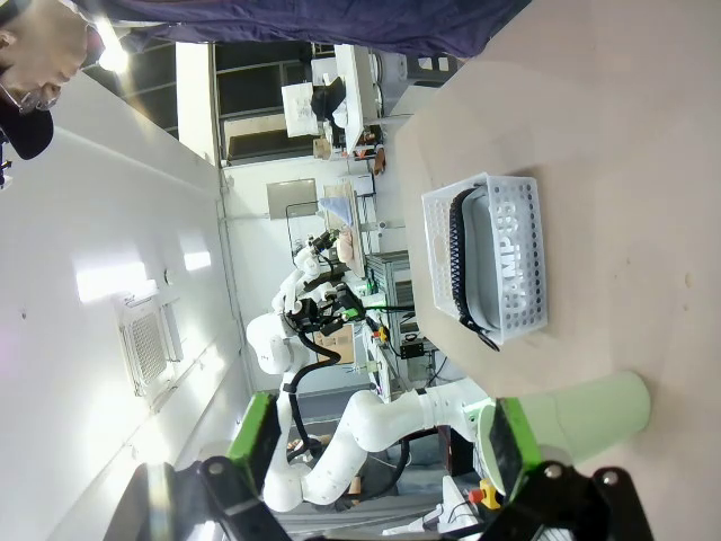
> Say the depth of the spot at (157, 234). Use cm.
340.6 cm
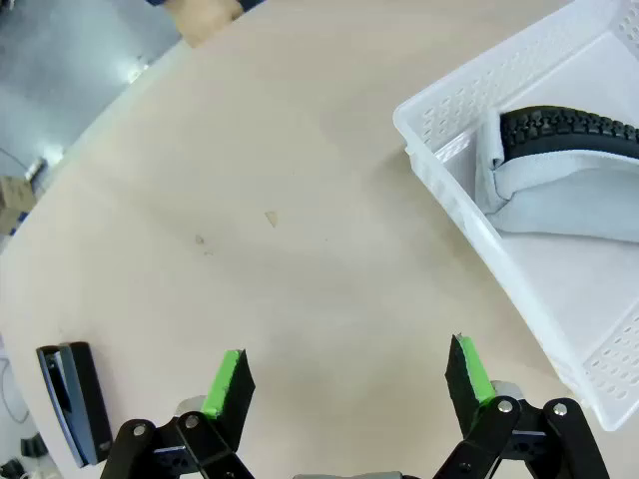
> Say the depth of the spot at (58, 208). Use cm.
30.4 cm
